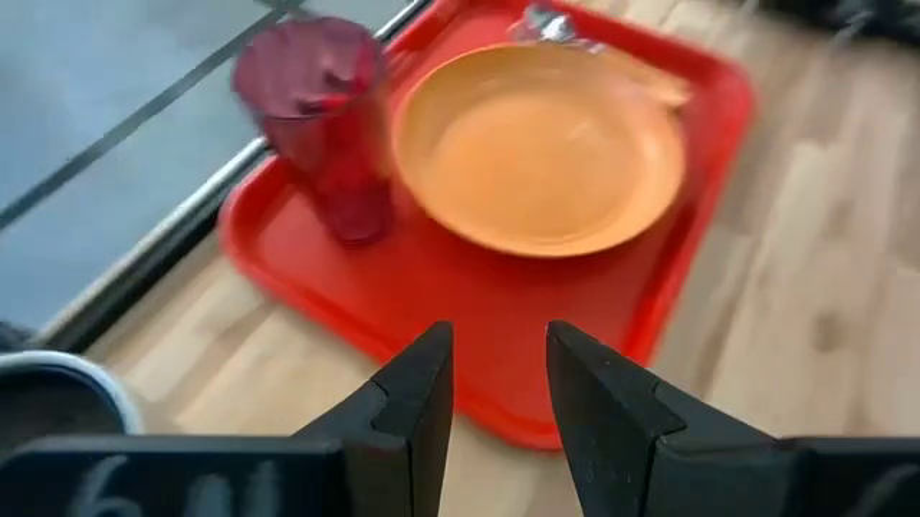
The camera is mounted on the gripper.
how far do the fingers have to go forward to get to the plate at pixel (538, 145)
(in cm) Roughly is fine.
36
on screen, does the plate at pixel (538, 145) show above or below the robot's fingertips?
above
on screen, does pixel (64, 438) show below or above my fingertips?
below
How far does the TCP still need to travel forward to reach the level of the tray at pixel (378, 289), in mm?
244
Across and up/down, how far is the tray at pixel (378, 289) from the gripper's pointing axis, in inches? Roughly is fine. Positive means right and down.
-3, 4
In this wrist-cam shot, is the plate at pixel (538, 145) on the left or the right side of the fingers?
right
